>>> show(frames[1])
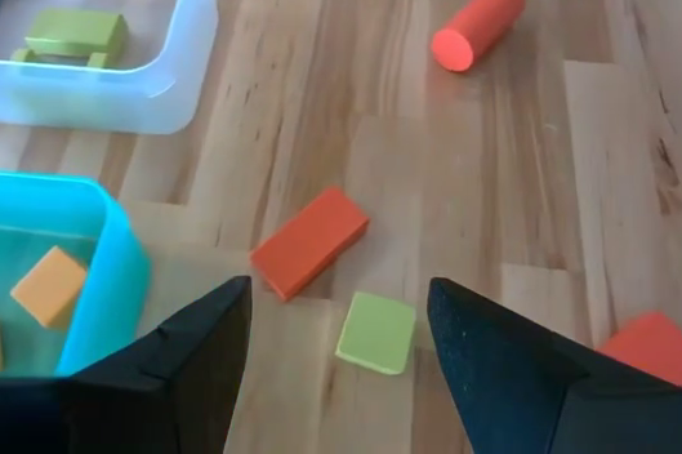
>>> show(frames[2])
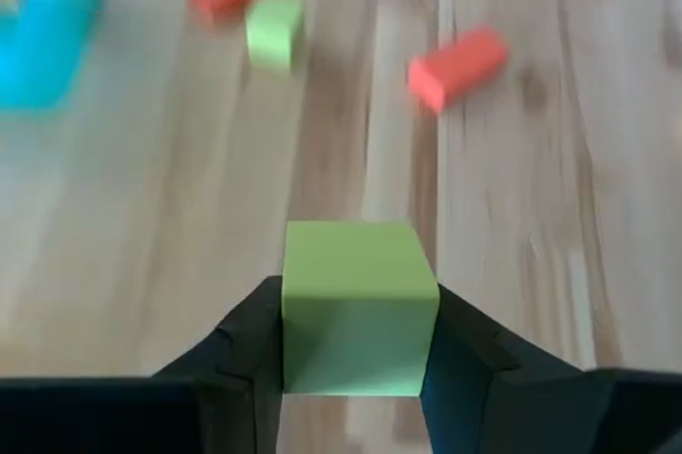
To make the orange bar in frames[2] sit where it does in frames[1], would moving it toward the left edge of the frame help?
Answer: Yes
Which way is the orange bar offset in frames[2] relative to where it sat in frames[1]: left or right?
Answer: Right
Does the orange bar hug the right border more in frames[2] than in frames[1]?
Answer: Yes
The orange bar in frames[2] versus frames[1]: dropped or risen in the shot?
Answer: Risen
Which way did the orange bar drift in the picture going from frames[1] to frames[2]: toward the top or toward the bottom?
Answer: Toward the top
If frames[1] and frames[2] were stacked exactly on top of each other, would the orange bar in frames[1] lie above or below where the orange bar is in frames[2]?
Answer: Below
